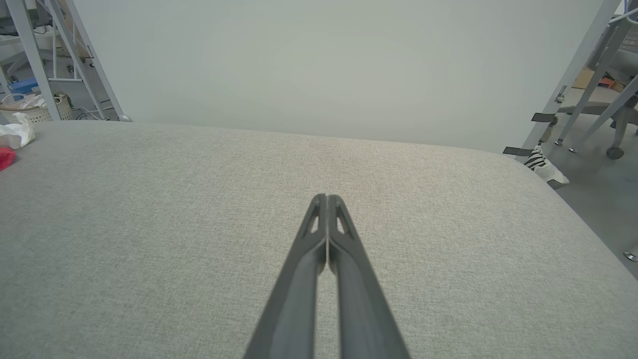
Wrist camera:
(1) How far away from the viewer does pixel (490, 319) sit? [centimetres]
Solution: 20.6 centimetres
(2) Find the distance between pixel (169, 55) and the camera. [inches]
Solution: 24.7 inches
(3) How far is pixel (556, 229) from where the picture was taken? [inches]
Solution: 11.7 inches
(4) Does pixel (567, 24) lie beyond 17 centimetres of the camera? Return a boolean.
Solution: True
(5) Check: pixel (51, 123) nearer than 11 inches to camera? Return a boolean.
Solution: False
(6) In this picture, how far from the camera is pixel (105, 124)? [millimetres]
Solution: 493 millimetres
